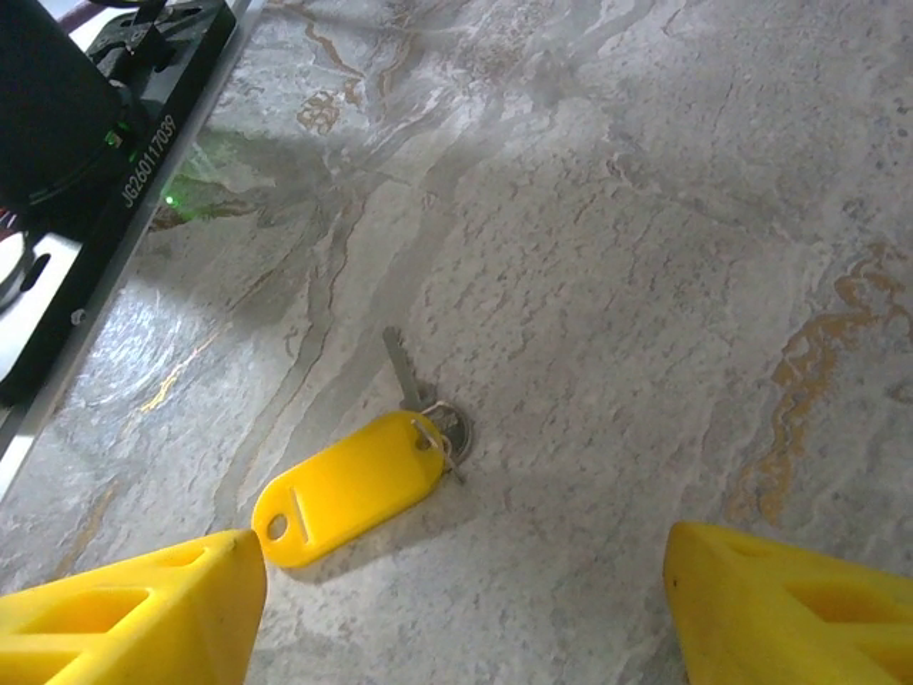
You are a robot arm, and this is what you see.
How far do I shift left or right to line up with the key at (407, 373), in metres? 0.014 metres left
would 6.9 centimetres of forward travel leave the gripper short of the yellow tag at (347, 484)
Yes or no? No
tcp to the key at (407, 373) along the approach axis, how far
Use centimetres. 5.4 centimetres
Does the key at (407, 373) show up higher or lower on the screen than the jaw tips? Higher
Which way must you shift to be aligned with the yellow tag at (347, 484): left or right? Left
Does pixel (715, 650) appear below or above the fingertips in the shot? Below
